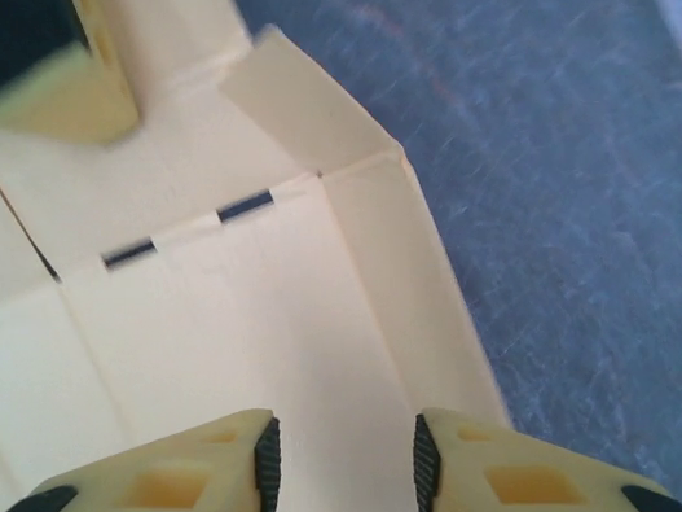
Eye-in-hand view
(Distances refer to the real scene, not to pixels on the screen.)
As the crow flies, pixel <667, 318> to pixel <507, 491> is 32 centimetres.
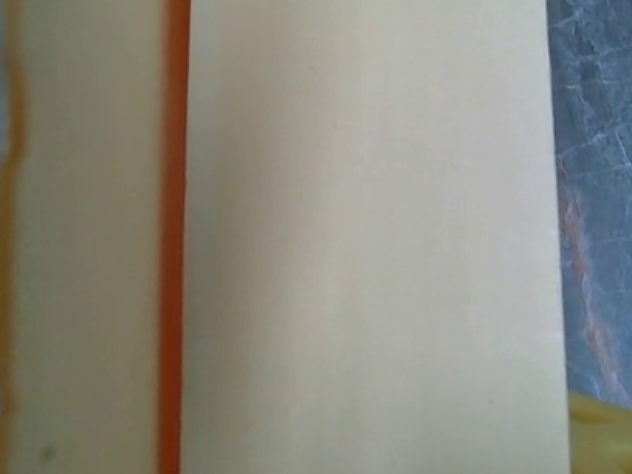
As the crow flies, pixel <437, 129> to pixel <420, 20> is 1 centimetre.
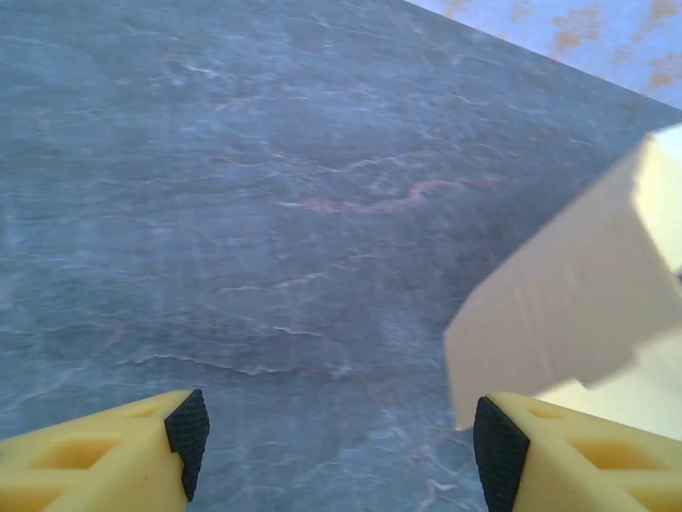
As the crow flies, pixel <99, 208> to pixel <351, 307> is 14 centimetres.
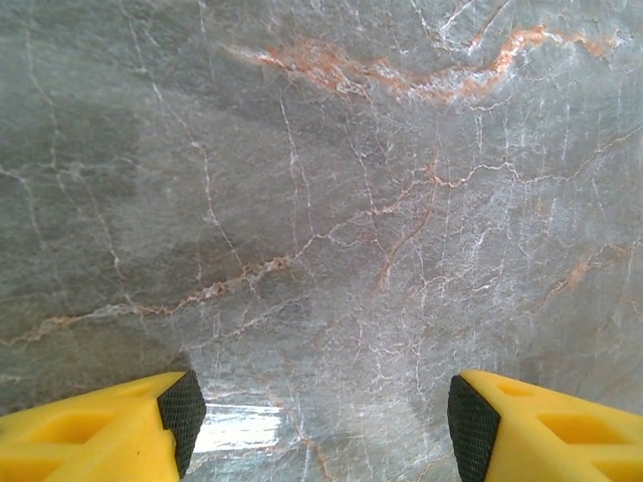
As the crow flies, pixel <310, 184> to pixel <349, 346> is 5 centimetres.
